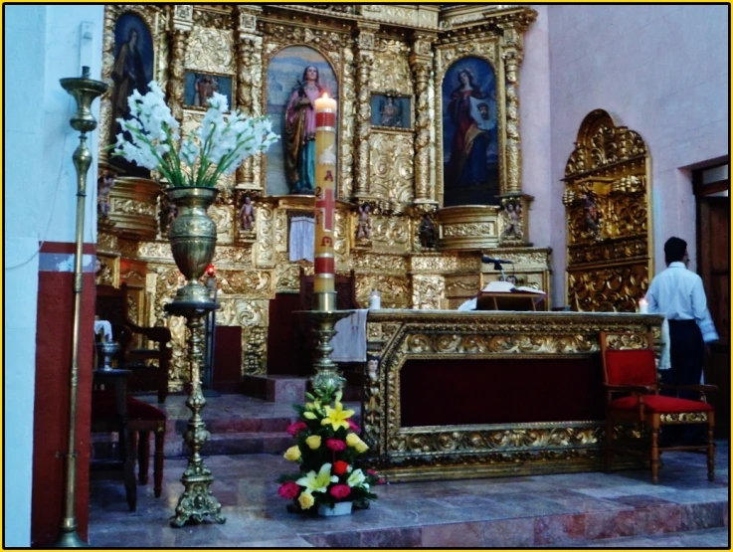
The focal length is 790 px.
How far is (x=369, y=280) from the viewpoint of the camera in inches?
405

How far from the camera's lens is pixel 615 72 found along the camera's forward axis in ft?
28.2

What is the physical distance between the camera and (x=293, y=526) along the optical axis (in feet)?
11.8

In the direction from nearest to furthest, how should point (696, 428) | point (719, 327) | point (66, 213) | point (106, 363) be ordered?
point (66, 213) → point (106, 363) → point (696, 428) → point (719, 327)

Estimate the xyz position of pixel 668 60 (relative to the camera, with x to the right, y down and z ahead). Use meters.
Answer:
(2.96, -2.11, 7.73)

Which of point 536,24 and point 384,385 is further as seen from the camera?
point 536,24

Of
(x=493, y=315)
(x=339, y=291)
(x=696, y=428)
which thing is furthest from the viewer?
(x=339, y=291)

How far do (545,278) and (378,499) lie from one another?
20.1 ft

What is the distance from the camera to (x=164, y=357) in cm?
746

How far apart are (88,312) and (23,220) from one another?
17.5 inches

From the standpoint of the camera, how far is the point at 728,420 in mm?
6527

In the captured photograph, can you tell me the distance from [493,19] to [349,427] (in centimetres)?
787

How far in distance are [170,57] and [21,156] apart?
693cm

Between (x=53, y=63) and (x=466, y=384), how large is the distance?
120 inches

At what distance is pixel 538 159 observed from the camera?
33.4 ft

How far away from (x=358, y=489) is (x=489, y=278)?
6.50 m

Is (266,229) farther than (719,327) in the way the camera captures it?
Yes

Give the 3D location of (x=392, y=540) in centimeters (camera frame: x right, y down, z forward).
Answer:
(11, 118, 351)

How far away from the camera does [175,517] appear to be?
3611mm

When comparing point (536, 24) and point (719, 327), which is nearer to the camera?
point (719, 327)

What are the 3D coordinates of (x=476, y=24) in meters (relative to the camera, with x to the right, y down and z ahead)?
(1.48, -3.37, 10.58)

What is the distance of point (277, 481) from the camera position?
13.0 feet

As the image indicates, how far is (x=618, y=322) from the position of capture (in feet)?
17.6
